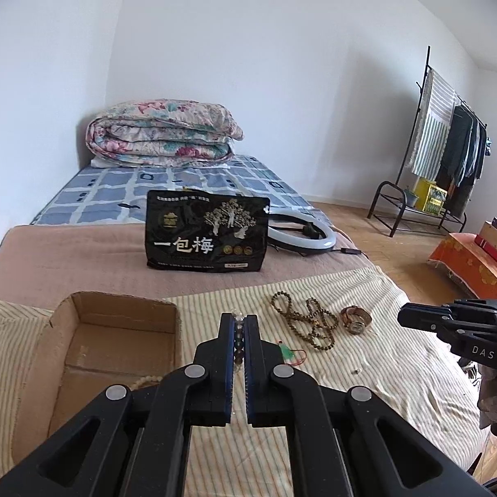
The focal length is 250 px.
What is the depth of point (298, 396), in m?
0.07
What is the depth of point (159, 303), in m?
0.32
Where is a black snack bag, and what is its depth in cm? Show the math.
Location: (194, 229)
Edges: (145, 227), (267, 235)
Size in pixels = sqrt((267 - 145)**2 + (235 - 227)**2) = 122 px
Physical size ~ 23.0 cm
Distance = focal length * physical size / size in pixels = 250 * 23.0 / 122 = 47.1 cm
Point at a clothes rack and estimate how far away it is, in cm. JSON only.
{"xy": [400, 203], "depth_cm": 173.0}
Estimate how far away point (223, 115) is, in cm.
101.7
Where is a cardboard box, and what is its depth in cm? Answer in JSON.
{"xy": [101, 339], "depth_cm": 30.5}
